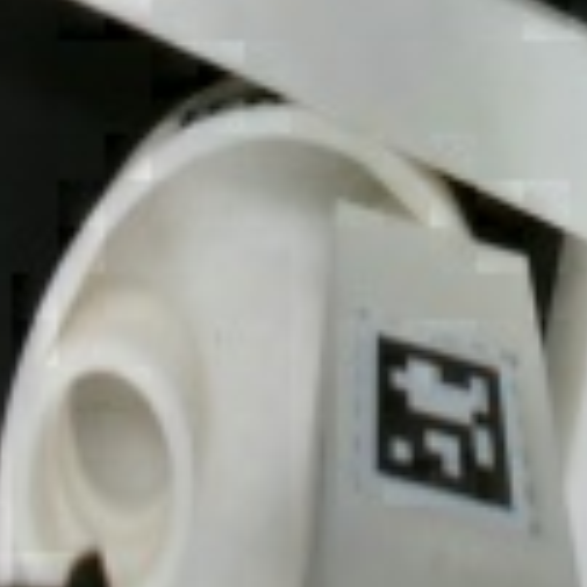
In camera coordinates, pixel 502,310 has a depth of 15.4 cm.
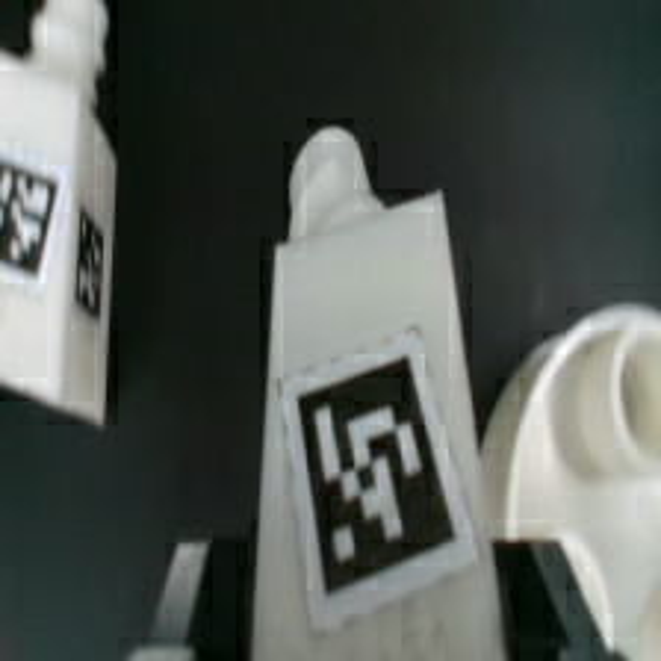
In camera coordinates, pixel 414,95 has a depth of 20.8 cm.
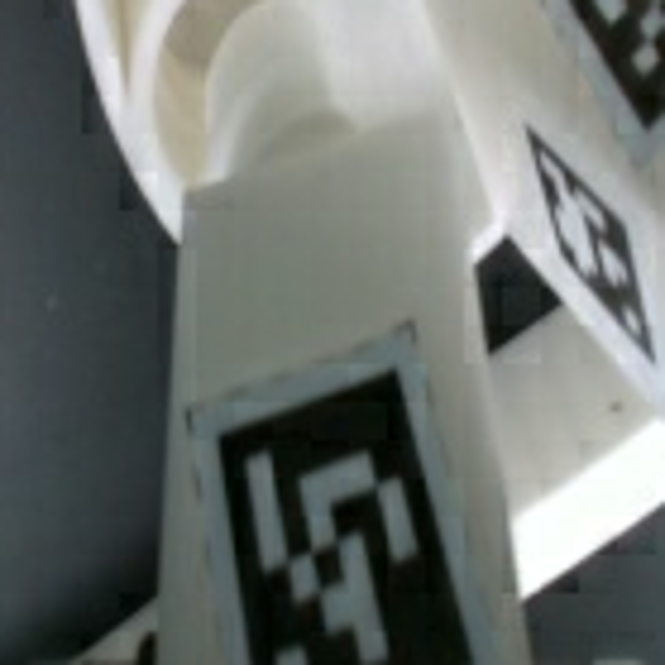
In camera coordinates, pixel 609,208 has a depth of 10.2 cm.
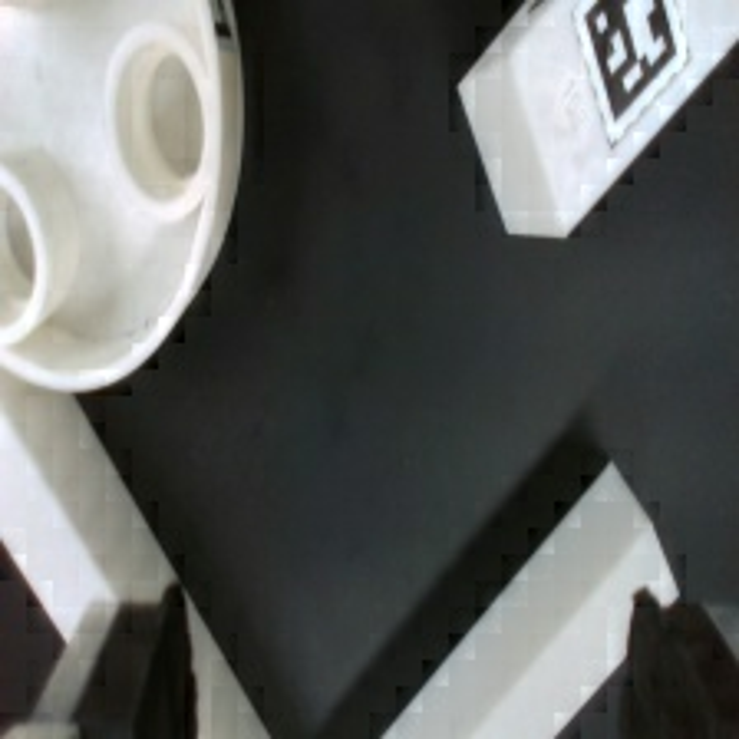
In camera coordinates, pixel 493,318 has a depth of 19.6 cm.
